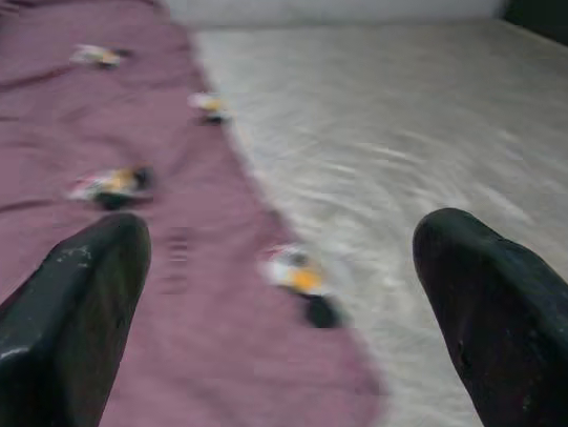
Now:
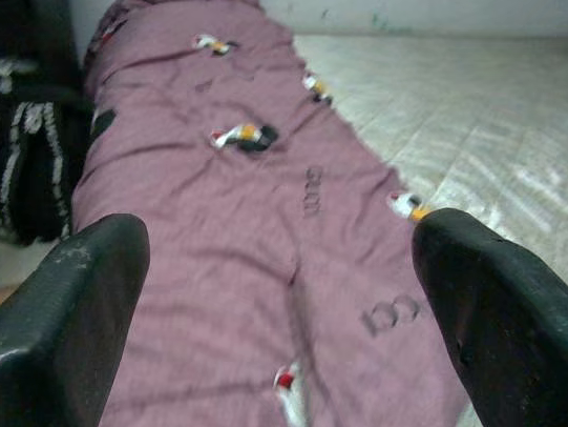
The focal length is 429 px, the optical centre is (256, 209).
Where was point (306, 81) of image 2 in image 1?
[196, 99]
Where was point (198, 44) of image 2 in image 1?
[79, 57]
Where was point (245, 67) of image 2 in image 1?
[131, 84]
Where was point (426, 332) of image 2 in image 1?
out of view
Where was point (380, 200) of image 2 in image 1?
[255, 264]
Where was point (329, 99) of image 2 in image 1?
[223, 119]
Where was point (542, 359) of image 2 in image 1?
on the gripper
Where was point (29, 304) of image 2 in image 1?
on the gripper
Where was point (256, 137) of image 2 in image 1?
[124, 186]
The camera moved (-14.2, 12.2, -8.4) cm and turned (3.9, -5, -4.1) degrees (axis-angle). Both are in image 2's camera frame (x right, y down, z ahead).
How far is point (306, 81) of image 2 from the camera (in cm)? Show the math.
Same point in image 1: (196, 99)
Lens distortion: small
Without the rotation = (196, 99) rotated by (-3.9, 5, 4.1) degrees = (241, 128)
Disparity in x = 241 - 306 = -65 px
Pixels from centre = 241 - 256 = -15 px
Depth = (focal length * move right - pixels from centre * move ahead) / disparity = (429 * (-14.2) - (-15) * (-8.4)) / (-65) = (-6091.8 - 126) / (-65) = -6217.8 / (-65) = 95.7 cm
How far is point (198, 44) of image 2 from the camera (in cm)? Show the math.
Same point in image 1: (79, 57)
Lens distortion: small
Without the rotation = (79, 57) rotated by (-3.9, 5, 4.1) degrees = (134, 83)
Disparity in x = 134 - 198 = -64 px
Pixels from centre = 134 - 256 = -122 px
Depth = (focal length * move right - pixels from centre * move ahead) / disparity = (429 * (-14.2) - (-122) * (-8.4)) / (-64) = (-6091.8 - 1024.8) / (-64) = -7116.6 / (-64) = 111.2 cm
